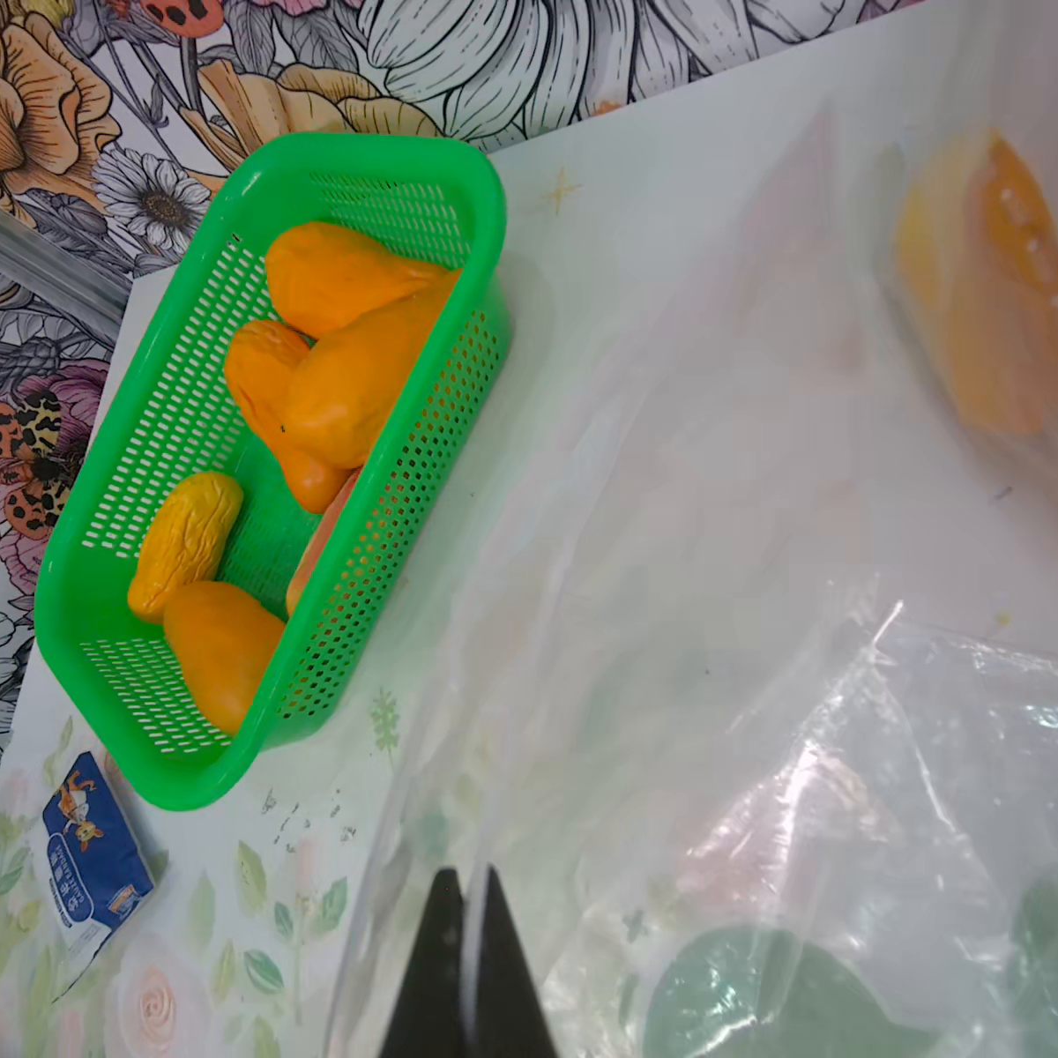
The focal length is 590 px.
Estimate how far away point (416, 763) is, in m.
0.347
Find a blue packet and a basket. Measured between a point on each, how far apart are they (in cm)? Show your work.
Blue packet: pixel (100, 879), depth ≈ 41.4 cm
Basket: pixel (417, 192), depth ≈ 35.4 cm
Offset in the image plane ≈ 47.2 cm
Depth offset = 41.4 − 35.4 = 6.0 cm
Total distance = √(offset in the image plane² + depth offset²) = √(47.2² + 6.0²) = 47.6 cm
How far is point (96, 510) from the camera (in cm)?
43.0
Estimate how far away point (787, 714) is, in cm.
26.3
